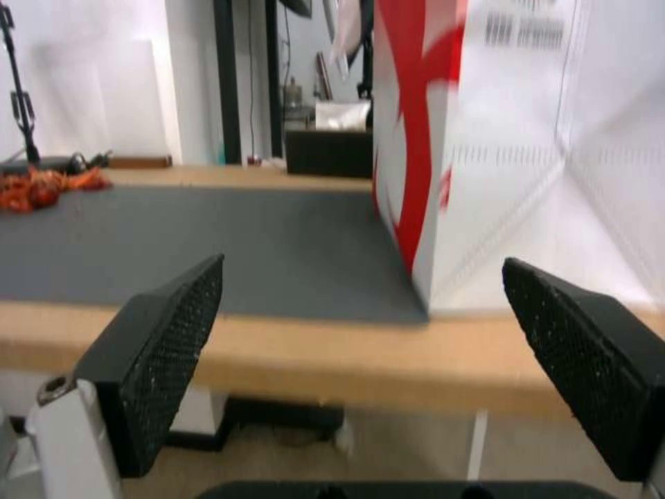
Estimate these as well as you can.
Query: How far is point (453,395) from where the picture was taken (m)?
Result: About 0.222m.
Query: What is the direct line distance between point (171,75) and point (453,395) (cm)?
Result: Roughly 91.6cm.
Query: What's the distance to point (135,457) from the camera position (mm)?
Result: It's 71mm away.
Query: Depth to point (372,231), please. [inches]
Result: About 17.6in.
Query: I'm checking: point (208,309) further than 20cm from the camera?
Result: nope
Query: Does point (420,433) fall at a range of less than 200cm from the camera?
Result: yep
